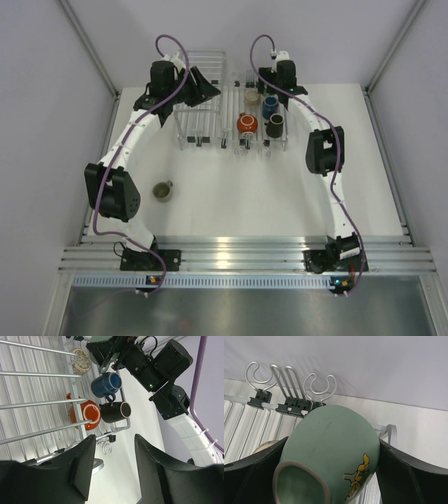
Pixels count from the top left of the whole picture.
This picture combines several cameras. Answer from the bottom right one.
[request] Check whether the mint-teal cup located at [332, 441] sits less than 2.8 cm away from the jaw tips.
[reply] No.
